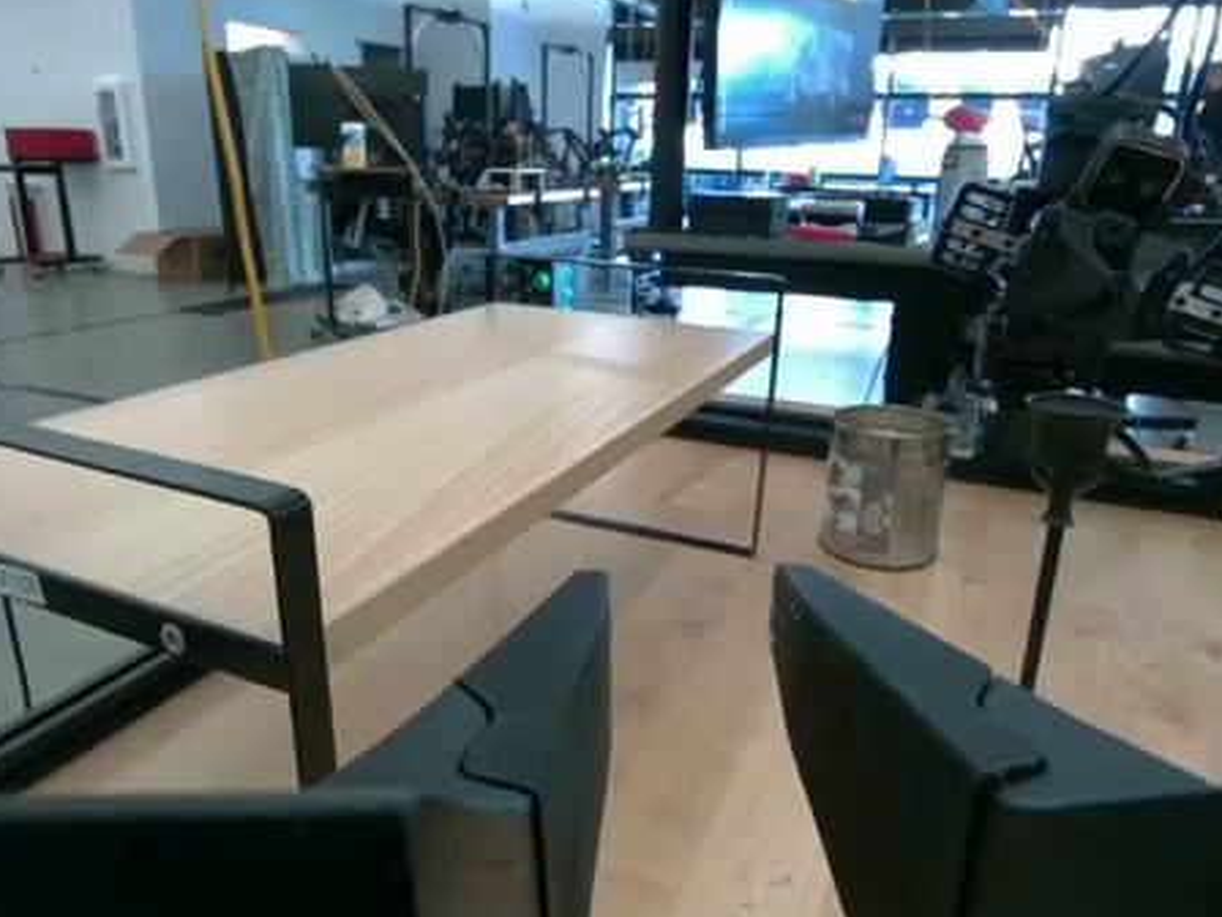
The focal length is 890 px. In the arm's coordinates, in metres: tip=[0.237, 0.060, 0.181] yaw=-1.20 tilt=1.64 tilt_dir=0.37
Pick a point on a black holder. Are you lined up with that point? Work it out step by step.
Black holder: pixel (1076, 418)
Spot straight below the gripper: below the image
Error right in the image ~ 0.152 m
Error up in the image ~ 0.190 m
Image right, in the arm's axes = (cos(yaw), sin(yaw)) = (cos(-1.20), sin(-1.20)) = (0.362, -0.932)
Image up, in the arm's axes = (-sin(yaw), cos(yaw)) = (0.932, 0.362)
Move = error right * image right + error up * image up = 0.152 * (0.362, -0.932) + 0.190 * (0.932, 0.362) = (0.232, -0.073) m
Goal = tip + move = (0.237, 0.060) + (0.232, -0.073) = (0.469, -0.013) m
Length of the move = sqrt(0.232**2 + (-0.073)**2) = 0.243 m
Lined up (within 0.02 m)? 0.243 >= 0.02, so no
